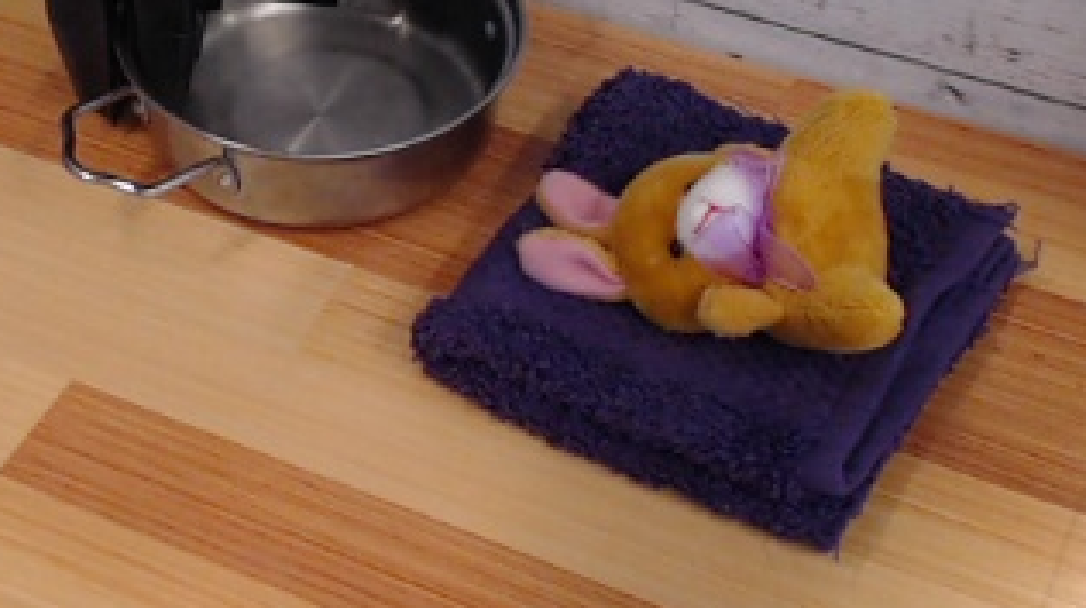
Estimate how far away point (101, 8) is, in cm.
50.6
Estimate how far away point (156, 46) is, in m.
0.503
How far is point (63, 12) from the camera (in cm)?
49.8
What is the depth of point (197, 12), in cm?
49.3
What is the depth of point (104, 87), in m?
0.523
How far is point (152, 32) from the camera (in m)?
0.499
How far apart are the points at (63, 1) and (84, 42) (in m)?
0.014
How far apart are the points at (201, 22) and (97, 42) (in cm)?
2.8
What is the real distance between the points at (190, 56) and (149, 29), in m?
0.013
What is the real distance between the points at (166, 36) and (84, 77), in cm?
2.8
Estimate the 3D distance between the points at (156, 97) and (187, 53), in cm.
2.0
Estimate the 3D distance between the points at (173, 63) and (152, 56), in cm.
0.5
